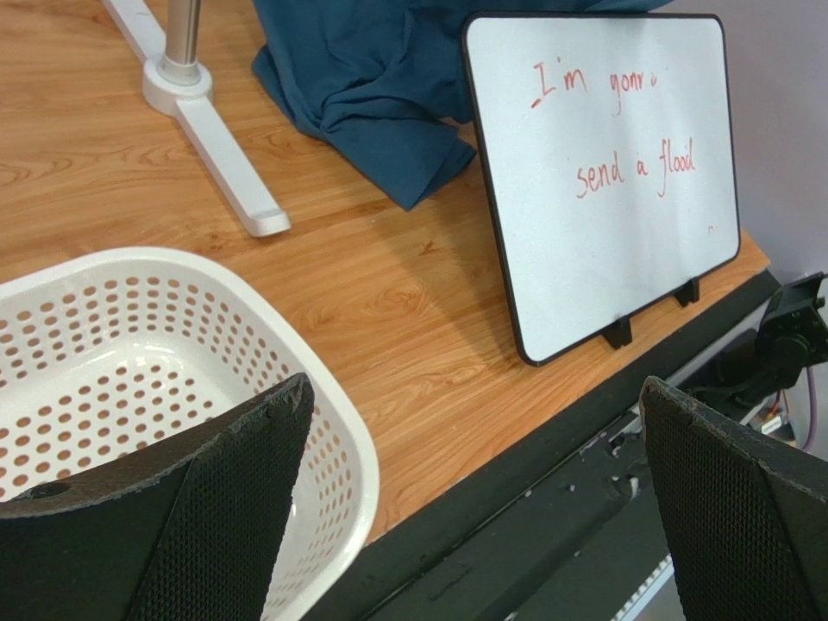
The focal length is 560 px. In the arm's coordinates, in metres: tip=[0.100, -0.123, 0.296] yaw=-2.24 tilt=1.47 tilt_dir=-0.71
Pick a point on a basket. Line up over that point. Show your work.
Basket: pixel (96, 354)
Going straight down, the gripper lands at: (322, 548)
Gap right in the picture ≈ -0.162 m
Gap up in the picture ≈ 0.118 m
Picture right, in the arm's axes = (cos(yaw), sin(yaw)) = (cos(-2.24), sin(-2.24)) = (-0.620, -0.784)
Picture up, in the arm's axes = (-sin(yaw), cos(yaw)) = (0.784, -0.620)
Move = gap right * picture right + gap up * picture up = -0.162 * (-0.620, -0.784) + 0.118 * (0.784, -0.620) = (0.193, 0.054) m
Target = tip + move = (0.100, -0.123) + (0.193, 0.054) = (0.293, -0.069) m
Length of the move = sqrt(0.193^2 + 0.054^2) = 0.200 m
Lined up before moving (within 0.02 m)? 0.200 >= 0.02, so no
